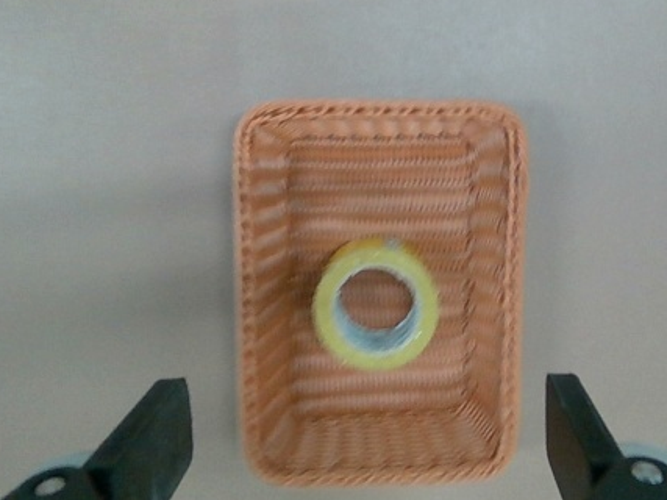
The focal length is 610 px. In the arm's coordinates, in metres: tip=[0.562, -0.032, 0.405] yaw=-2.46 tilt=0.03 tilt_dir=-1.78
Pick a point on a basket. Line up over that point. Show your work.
Basket: pixel (372, 464)
Going straight down, the gripper lands at: (381, 191)
Offset right in the image: about -0.013 m
Offset up in the image: about -0.239 m
Image right, in the arm's axes = (cos(yaw), sin(yaw)) = (cos(-2.46), sin(-2.46)) = (-0.777, -0.630)
Image up, in the arm's axes = (-sin(yaw), cos(yaw)) = (0.630, -0.777)
Move = offset right * image right + offset up * image up = -0.013 * (-0.777, -0.630) + (-0.239) * (0.630, -0.777) = (-0.140, 0.194) m
Goal = tip + move = (0.562, -0.032) + (-0.140, 0.194) = (0.422, 0.162) m
Length of the move = sqrt((-0.140)^2 + 0.194^2) = 0.239 m
Already lined up (within 0.02 m)? 0.239 >= 0.02, so no
